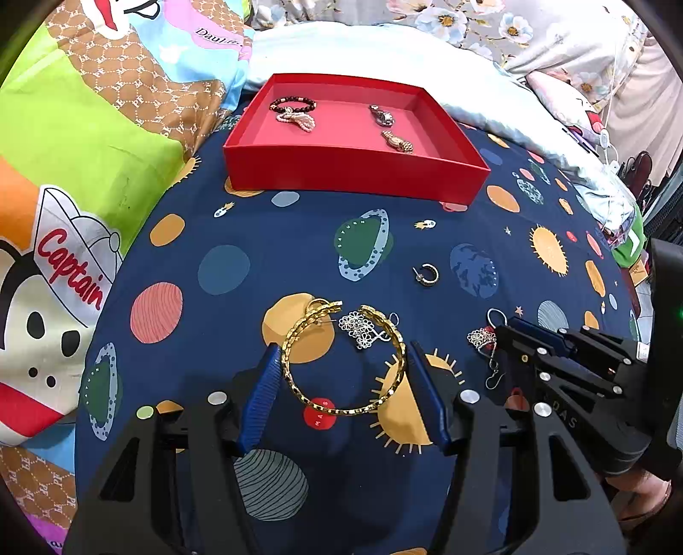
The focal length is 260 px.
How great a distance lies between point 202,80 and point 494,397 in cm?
49.6

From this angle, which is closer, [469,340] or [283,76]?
[469,340]

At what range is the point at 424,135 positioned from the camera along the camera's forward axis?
32.3cm

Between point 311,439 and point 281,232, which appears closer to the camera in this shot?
point 311,439

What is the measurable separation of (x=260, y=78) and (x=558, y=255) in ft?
1.639

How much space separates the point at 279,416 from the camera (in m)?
0.136

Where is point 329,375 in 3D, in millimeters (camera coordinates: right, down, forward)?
(-7, 60, 153)

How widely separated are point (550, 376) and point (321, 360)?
138 mm

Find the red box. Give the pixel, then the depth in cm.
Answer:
(354, 175), 21.6 cm

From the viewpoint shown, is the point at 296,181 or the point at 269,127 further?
the point at 269,127

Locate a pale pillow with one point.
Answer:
[384, 51]

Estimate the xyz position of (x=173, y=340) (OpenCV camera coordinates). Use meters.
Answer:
(-0.115, 0.043, 0.149)

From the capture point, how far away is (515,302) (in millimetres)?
197

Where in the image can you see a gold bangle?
[342,363]

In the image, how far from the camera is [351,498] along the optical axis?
0.114m

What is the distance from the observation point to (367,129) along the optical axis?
1.014 feet

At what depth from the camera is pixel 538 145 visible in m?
0.380

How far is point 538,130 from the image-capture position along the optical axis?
1.365ft

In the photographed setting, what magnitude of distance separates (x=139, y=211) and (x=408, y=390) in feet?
0.894

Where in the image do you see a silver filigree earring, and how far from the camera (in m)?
(363, 331), 0.170 m

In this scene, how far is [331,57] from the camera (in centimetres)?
40.1

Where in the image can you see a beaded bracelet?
(295, 105)
